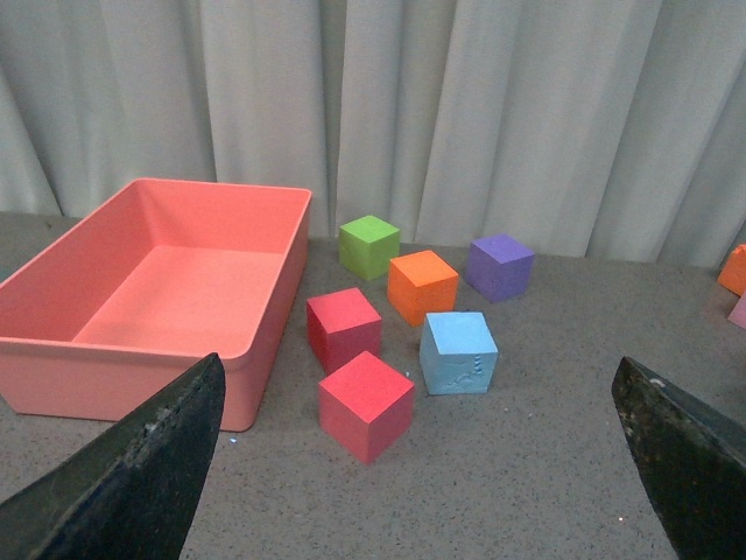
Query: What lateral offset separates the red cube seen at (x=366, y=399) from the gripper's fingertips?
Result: Left by 15 millimetres
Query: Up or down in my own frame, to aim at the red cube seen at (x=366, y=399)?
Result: Down
